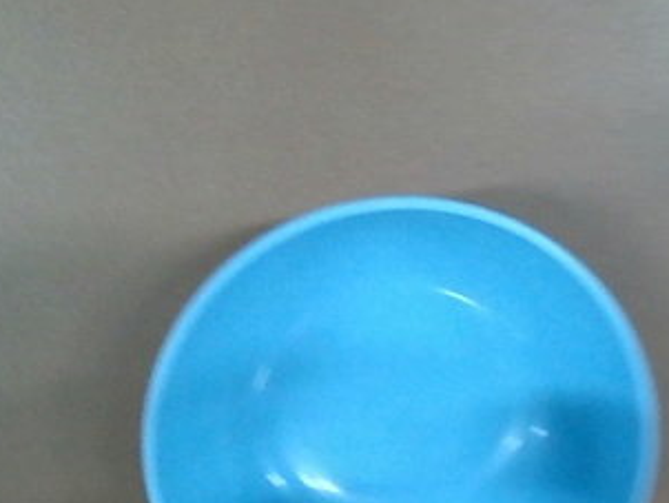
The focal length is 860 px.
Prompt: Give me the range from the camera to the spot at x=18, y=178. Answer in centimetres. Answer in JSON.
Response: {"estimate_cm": 26.9}

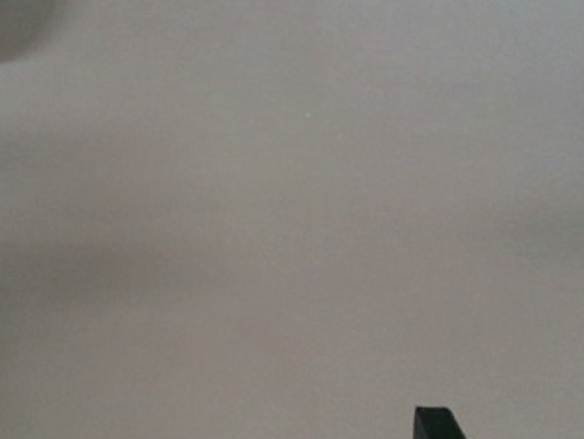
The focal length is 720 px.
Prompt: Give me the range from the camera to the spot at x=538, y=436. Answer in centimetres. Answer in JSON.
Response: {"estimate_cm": 59.0}

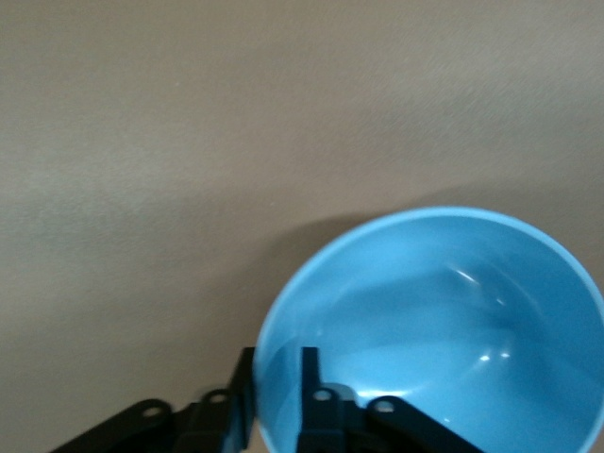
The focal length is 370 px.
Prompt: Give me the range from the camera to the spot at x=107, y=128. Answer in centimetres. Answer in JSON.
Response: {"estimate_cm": 16.8}

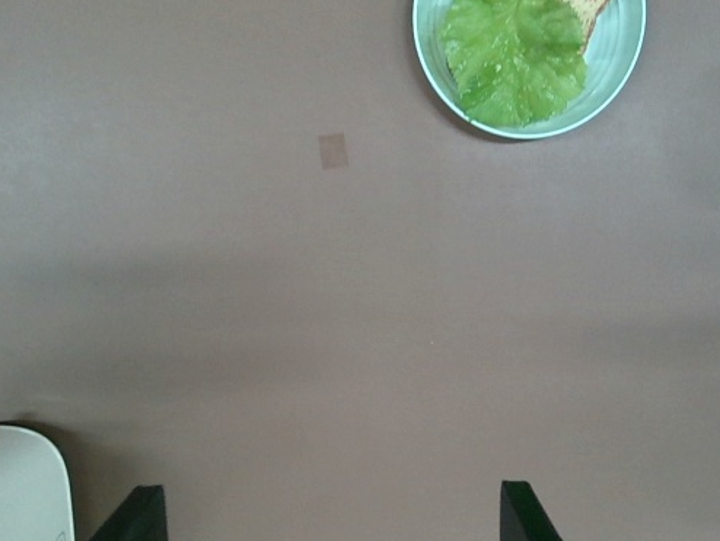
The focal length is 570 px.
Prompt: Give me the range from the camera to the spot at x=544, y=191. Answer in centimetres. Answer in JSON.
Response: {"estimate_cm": 51.9}

